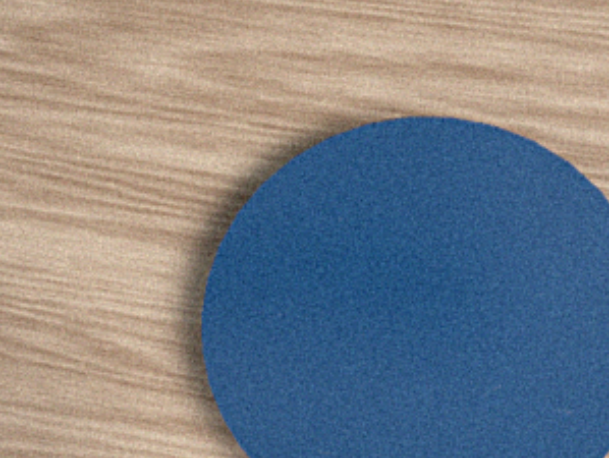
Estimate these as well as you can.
Input: What's the depth to the point at x=599, y=194?
Output: ~147 millimeters
Input: depth from camera for the coaster at x=426, y=326
Output: ~155 millimeters
Input: In this image, is the point at x=186, y=94 over 300 millimeters away from the camera? Return a boolean.
Output: false
Input: If you measured straight from the coaster at x=426, y=326 to the point at x=186, y=94 with a ruler, what would you get?
Output: ~67 millimeters
Input: What distance separates the point at x=599, y=194 from the point at x=385, y=310?
Output: ~45 millimeters
Input: Quick one: depth of the point at x=597, y=204?
Output: ~147 millimeters
Input: How far back from the lens is the point at x=430, y=249?
Output: ~152 millimeters
